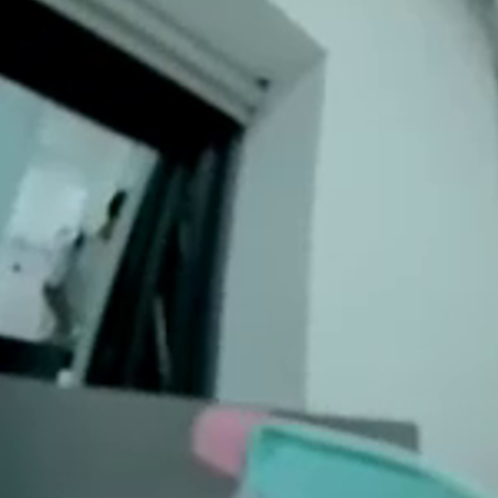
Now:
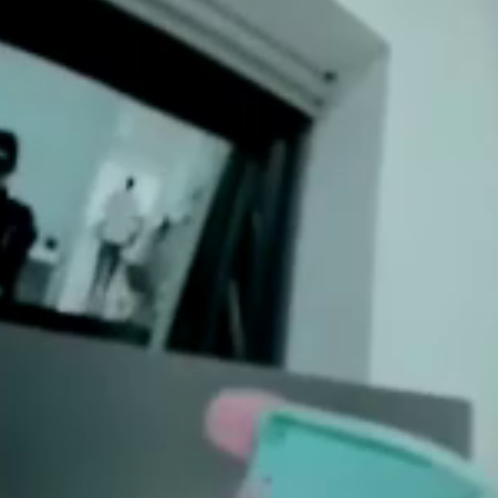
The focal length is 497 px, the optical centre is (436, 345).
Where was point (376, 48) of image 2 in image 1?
[313, 54]
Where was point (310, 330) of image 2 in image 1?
[240, 348]
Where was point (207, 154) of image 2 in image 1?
[133, 162]
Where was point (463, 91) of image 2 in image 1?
[402, 101]
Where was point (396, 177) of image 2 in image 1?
[334, 189]
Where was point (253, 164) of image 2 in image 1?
[181, 173]
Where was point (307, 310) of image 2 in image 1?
[237, 327]
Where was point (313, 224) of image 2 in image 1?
[247, 237]
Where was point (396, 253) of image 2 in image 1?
[335, 269]
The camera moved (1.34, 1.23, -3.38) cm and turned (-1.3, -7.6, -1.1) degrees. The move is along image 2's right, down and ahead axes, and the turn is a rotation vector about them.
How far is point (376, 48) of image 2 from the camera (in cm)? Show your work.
Match in image 1: (313, 54)
Lens distortion: too large to triangulate
Estimated depth ≈ 98.5 cm
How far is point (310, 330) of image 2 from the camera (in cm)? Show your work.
Match in image 1: (240, 348)
Lens distortion: too large to triangulate
Estimated depth ≈ 96.1 cm
